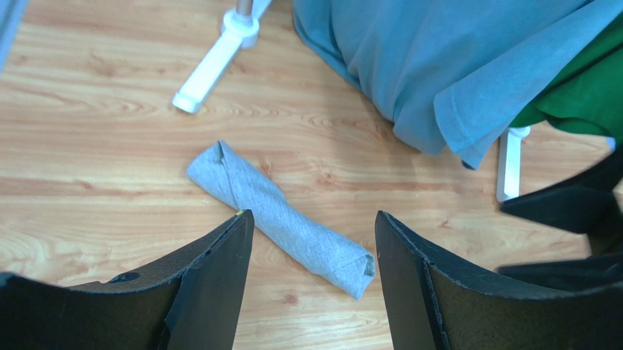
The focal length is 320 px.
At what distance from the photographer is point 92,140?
1.264ft

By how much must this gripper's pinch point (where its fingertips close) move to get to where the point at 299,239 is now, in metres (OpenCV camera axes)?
(-0.019, 0.053, 0.219)

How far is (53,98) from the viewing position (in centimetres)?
39.2

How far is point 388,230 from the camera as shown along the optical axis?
12.3 centimetres

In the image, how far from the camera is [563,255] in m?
0.532

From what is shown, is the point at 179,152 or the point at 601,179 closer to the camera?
the point at 601,179

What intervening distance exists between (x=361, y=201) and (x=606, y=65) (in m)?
0.312

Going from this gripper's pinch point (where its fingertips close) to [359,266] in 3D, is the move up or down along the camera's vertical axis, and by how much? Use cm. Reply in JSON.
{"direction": "down", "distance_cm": 8.4}

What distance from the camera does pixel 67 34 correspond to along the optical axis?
17.05 inches

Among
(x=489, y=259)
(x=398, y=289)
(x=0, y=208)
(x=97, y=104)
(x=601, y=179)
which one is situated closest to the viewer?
(x=398, y=289)

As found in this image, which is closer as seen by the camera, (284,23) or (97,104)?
(97,104)

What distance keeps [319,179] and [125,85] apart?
29.6 cm

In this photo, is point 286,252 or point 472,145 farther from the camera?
point 286,252

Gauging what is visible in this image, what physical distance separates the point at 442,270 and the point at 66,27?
571 mm

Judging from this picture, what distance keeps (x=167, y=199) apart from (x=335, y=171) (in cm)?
22.9

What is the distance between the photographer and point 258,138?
0.454 metres

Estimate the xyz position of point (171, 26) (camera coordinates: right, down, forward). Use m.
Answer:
(-0.226, -0.237, 0.490)

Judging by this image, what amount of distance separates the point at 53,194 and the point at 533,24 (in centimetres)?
51.2

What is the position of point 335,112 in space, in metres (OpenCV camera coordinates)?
(0.031, -0.107, 0.514)

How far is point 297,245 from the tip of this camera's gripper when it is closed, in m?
0.232

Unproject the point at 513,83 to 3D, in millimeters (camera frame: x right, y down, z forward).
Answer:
(176, -84, 280)

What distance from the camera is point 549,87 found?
1.228 ft

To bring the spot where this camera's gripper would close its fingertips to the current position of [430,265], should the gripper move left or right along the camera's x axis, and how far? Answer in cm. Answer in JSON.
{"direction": "right", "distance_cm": 3.1}

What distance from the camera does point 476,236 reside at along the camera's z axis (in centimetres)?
49.5

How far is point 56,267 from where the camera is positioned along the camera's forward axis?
323mm

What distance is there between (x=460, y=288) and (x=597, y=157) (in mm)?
846

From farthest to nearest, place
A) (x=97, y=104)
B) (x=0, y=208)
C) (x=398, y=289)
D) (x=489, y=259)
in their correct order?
1. (x=489, y=259)
2. (x=97, y=104)
3. (x=0, y=208)
4. (x=398, y=289)
